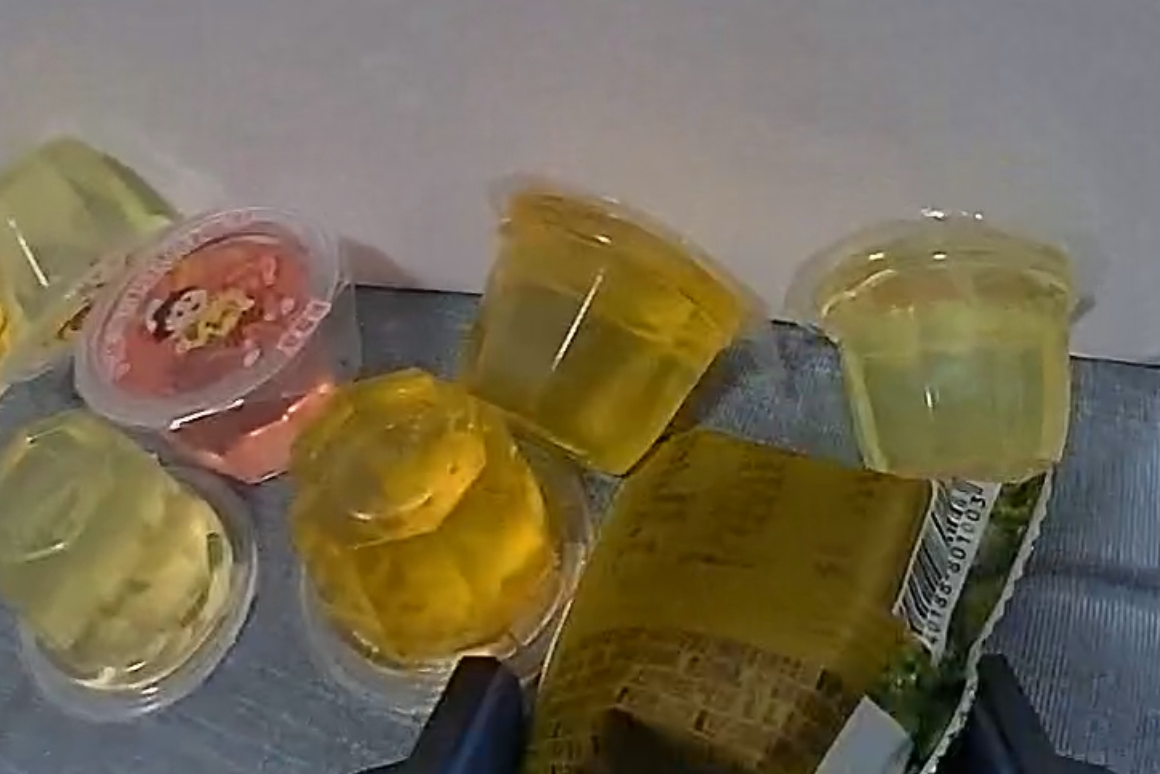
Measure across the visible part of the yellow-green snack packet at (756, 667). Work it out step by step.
Actual span ~ 4.7 cm
Edges: (559, 636), (968, 702)
Apparent span = sqrt((968 - 559)**2 + (702 - 636)**2) = 414 px
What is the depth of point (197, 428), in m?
0.13
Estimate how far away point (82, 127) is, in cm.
14.9
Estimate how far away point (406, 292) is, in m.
0.17
